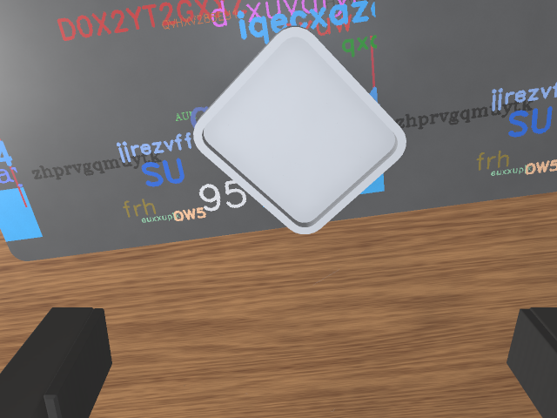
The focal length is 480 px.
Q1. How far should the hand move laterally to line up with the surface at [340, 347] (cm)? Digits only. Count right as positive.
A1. +5.1

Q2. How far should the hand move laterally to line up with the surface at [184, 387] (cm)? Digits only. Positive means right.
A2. -8.8

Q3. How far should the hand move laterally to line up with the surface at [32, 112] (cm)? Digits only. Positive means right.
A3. -17.1

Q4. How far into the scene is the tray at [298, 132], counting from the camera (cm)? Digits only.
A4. 33.4

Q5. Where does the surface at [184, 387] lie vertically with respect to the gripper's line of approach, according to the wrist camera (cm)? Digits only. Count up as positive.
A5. -25.0

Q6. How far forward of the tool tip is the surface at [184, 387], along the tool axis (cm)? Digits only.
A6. 25.1

